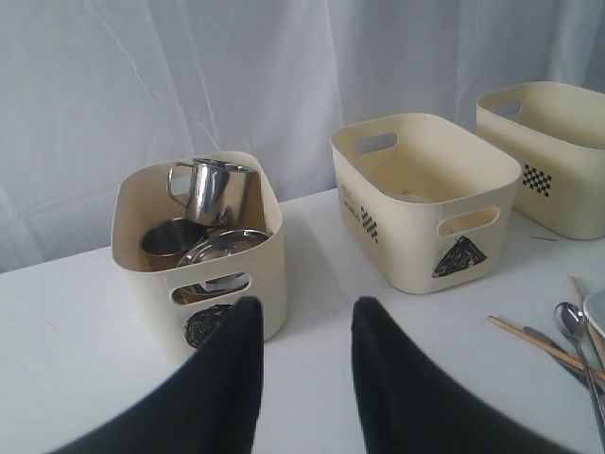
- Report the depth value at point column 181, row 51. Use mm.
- 690 mm
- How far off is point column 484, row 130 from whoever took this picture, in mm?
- 702 mm
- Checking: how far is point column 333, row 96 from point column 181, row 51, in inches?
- 10 in
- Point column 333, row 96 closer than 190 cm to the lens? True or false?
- true
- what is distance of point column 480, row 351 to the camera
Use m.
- 0.50 m
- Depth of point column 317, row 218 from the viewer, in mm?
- 750 mm
